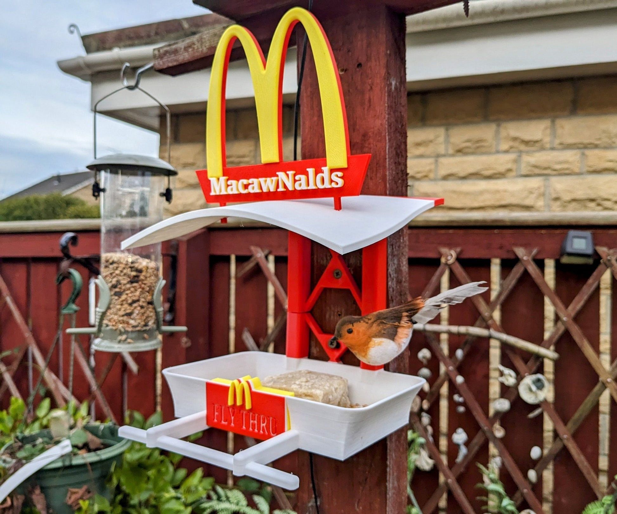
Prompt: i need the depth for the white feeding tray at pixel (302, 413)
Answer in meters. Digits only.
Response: 0.504

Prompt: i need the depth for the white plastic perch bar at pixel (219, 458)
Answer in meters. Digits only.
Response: 0.495

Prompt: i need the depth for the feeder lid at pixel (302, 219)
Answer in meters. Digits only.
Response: 0.498

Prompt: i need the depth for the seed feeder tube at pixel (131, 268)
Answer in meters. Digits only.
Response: 0.837

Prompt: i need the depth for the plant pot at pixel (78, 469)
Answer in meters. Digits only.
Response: 0.908

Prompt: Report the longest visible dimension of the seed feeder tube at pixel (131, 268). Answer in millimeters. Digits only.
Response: 336

